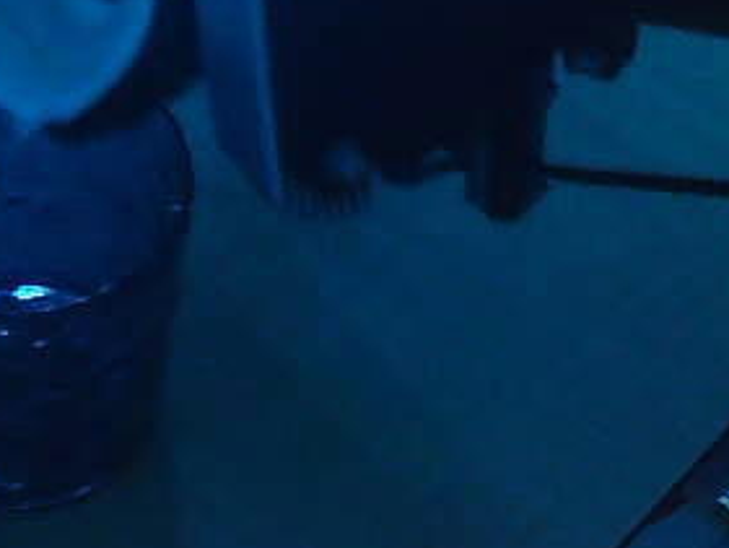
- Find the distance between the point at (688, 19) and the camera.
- Depth: 24 cm.
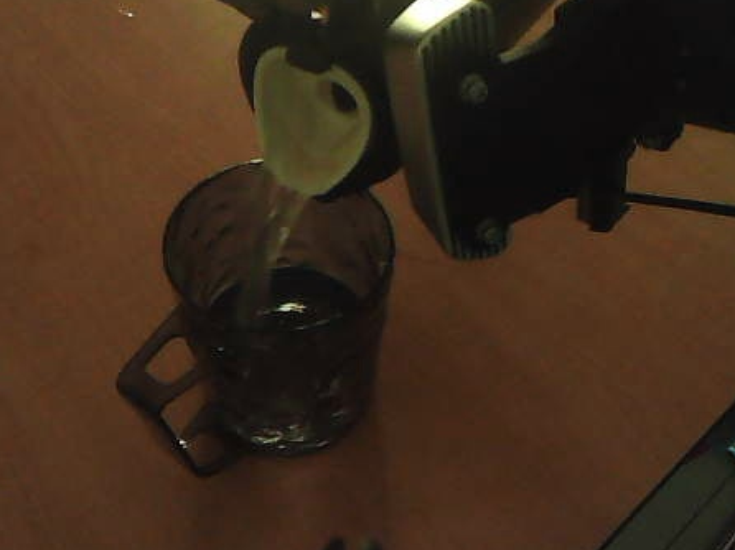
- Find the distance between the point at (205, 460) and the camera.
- Depth: 31 cm.
